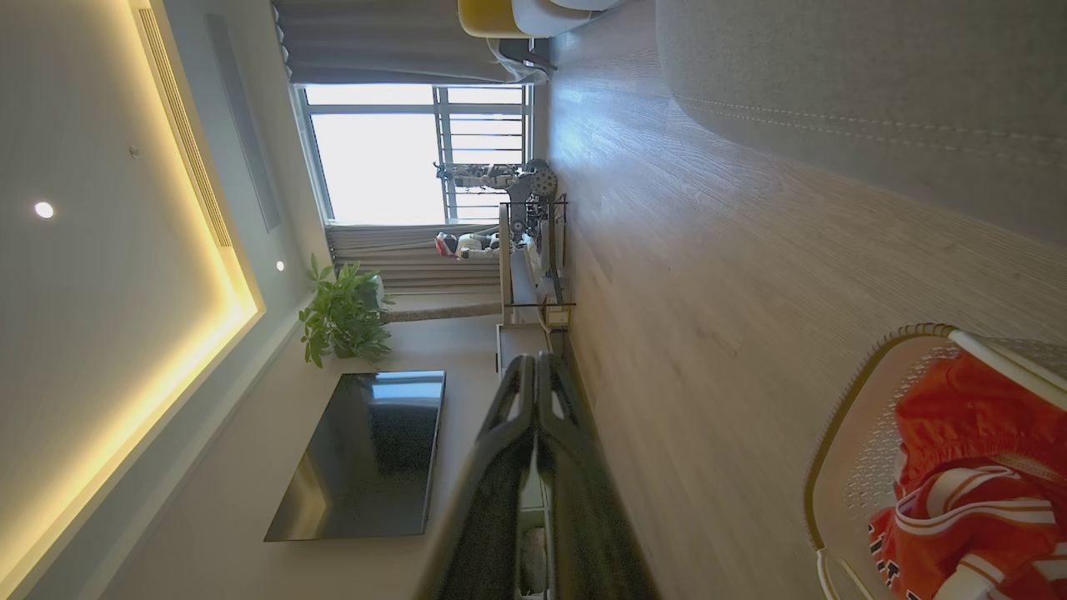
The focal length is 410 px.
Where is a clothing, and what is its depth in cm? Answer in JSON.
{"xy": [968, 467], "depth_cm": 35.1}
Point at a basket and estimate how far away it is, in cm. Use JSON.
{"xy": [850, 441], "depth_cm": 40.8}
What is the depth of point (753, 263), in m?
0.770
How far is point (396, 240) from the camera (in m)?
3.759
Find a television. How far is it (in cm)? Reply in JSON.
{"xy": [368, 455], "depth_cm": 239.9}
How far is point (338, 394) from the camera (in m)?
2.893
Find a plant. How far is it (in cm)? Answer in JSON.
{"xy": [342, 317], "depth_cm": 336.1}
